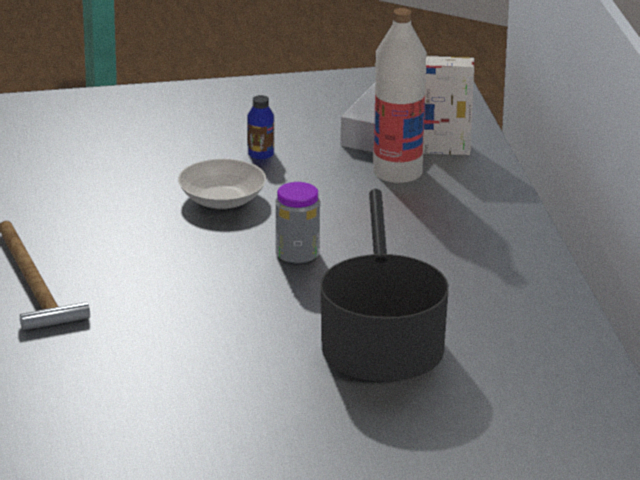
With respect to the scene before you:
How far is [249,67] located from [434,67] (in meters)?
2.344

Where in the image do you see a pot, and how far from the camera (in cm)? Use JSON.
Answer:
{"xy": [383, 296], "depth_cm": 394.5}

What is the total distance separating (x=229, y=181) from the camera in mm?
4350

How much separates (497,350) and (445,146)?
0.678 metres

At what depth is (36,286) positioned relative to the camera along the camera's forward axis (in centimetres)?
399.4

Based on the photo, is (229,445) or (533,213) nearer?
(229,445)

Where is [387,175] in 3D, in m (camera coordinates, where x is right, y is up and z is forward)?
(0.120, 0.114, 4.371)

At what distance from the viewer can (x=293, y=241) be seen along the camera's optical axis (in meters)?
4.088

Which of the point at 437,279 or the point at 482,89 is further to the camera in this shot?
the point at 482,89

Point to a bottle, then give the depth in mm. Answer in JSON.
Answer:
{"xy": [399, 102], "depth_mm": 4296}

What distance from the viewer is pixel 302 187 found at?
409.3 centimetres

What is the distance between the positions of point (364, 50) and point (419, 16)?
0.284 meters

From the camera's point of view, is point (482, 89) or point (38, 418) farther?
point (482, 89)

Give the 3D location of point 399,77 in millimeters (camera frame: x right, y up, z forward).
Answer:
(138, 282, 4272)

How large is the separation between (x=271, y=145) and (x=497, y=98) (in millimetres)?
2178

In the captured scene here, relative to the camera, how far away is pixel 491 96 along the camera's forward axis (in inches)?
257.85

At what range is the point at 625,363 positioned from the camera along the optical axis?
3850 millimetres

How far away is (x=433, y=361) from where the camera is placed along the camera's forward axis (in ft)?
12.543

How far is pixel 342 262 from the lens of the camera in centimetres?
388.9
